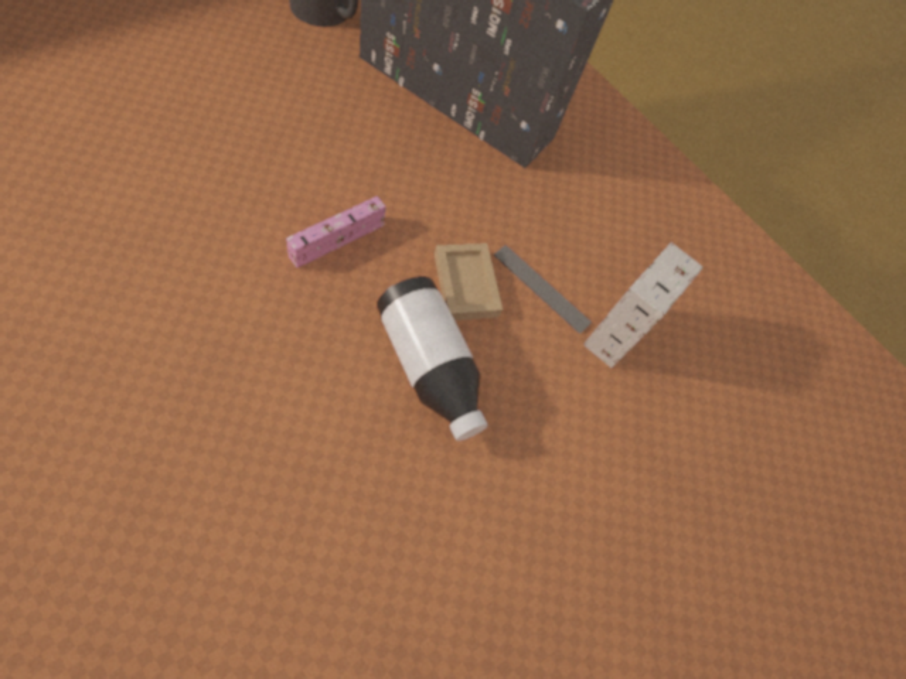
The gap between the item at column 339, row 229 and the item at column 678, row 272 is 24.6 cm.
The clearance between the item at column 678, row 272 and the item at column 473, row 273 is 9.2 cm.
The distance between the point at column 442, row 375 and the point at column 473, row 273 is 15.4 cm.
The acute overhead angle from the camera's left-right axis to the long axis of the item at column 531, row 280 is 45°.
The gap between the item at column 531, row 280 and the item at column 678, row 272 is 0.9 cm.
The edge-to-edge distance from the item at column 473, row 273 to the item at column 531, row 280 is 1.0 cm.
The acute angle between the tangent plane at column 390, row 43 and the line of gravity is 0°.
